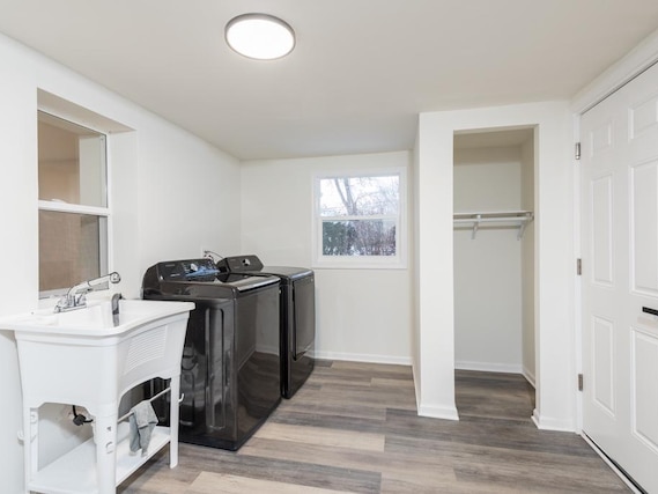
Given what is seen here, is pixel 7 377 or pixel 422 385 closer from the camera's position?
pixel 7 377

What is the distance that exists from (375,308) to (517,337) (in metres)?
1.37

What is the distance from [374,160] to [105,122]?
2364mm

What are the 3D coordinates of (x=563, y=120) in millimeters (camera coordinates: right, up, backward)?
(1561, 840, -2250)

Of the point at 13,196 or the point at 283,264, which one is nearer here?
the point at 13,196

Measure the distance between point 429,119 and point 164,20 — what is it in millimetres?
1757

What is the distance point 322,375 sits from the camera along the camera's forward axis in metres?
3.23

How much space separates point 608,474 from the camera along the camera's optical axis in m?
1.82

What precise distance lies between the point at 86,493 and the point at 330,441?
4.20ft

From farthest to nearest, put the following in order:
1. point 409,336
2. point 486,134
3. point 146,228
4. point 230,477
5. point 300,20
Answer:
1. point 409,336
2. point 486,134
3. point 146,228
4. point 230,477
5. point 300,20

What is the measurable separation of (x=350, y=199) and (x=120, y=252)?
2.22 m

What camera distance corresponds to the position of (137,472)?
181 cm

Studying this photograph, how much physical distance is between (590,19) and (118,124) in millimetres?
2574

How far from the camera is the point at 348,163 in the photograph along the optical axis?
11.7 ft

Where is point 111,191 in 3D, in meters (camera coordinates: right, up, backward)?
(-1.50, 0.38, -2.27)

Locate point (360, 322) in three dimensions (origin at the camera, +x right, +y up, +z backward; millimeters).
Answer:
(330, -803, -3572)

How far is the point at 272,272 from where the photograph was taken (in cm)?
288

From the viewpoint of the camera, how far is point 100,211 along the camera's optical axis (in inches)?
86.4

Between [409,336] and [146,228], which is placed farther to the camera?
[409,336]

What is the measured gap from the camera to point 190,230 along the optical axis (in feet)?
9.18

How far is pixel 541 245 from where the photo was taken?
7.52ft

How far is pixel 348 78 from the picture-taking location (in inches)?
75.3

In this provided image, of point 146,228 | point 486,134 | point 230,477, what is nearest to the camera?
point 230,477
